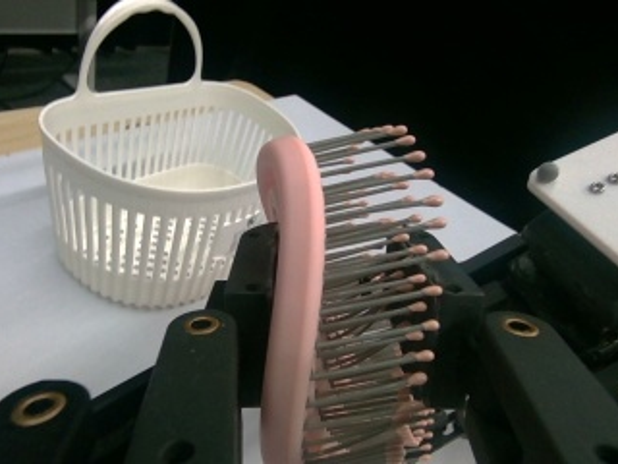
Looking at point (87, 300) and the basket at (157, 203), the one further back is point (87, 300).
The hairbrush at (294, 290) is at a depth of 7.0 cm.
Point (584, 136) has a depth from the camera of 111.9 cm.
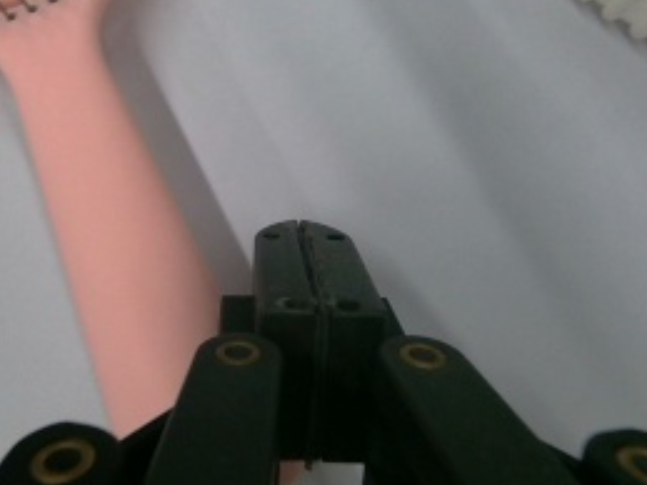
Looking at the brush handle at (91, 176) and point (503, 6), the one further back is point (503, 6).
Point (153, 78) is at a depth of 12.5 cm.
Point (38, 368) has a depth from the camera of 11.0 cm.
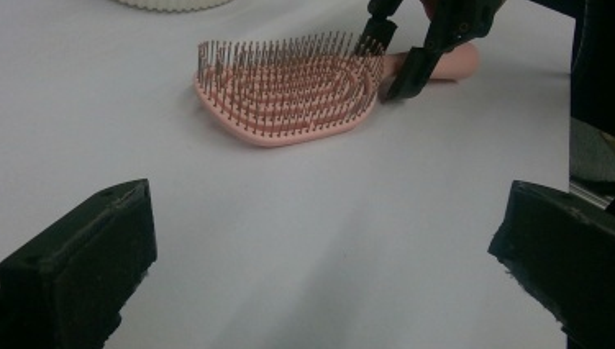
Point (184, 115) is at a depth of 20.5 cm.
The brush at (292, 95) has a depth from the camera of 21.9 cm.
